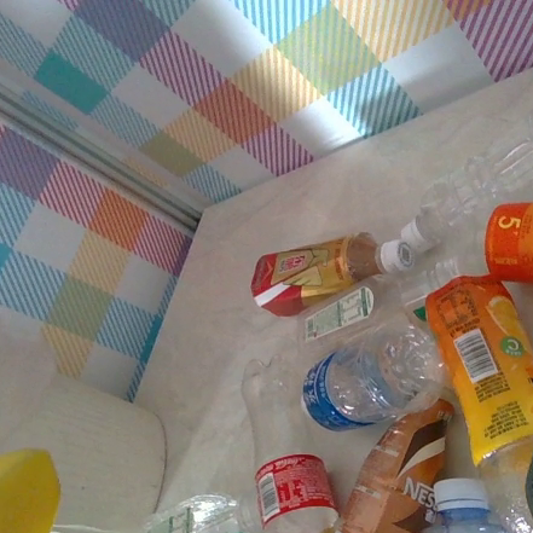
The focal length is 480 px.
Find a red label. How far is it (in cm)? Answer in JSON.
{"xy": [291, 482], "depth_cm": 38.0}
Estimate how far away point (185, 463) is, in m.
0.589
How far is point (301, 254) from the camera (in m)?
0.487
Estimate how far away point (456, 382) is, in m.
0.317
